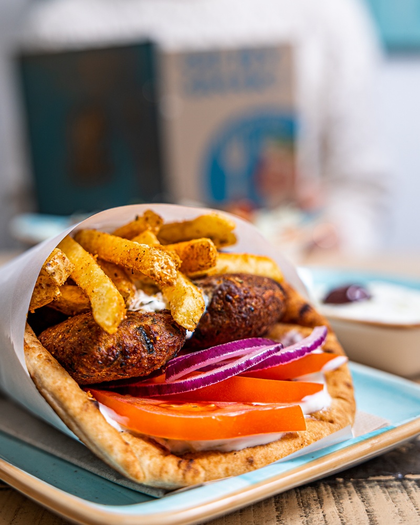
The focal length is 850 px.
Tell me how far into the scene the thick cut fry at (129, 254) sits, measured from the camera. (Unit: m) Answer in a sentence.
In this image, the depth of the thick cut fry at (129, 254) is roughly 0.290 m.

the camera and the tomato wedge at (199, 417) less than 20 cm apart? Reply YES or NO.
NO.

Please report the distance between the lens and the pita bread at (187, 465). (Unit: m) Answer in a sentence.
The pita bread at (187, 465) sits 0.274 m from the camera.

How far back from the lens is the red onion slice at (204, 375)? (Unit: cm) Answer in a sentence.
The camera is separated from the red onion slice at (204, 375) by 29.8 cm.

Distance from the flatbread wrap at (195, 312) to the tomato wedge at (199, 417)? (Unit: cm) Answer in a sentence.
The distance of the tomato wedge at (199, 417) from the flatbread wrap at (195, 312) is about 3.6 cm.

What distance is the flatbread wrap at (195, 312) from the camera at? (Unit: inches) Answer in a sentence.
The range from the camera to the flatbread wrap at (195, 312) is 11.4 in.

